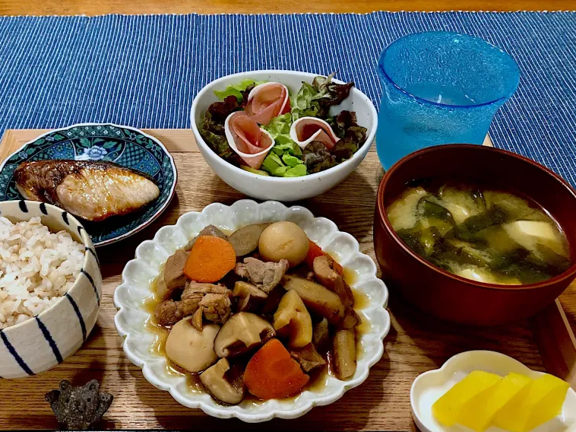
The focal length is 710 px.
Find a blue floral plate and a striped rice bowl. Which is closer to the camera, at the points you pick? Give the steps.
Blue floral plate: pixel (99, 150), depth ≈ 53.7 cm
Striped rice bowl: pixel (7, 288), depth ≈ 38.8 cm
Compare the depths: 38.8 < 53.7
Answer: striped rice bowl
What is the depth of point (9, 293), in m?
0.385
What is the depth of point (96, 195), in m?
0.476
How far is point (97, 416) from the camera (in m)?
0.387
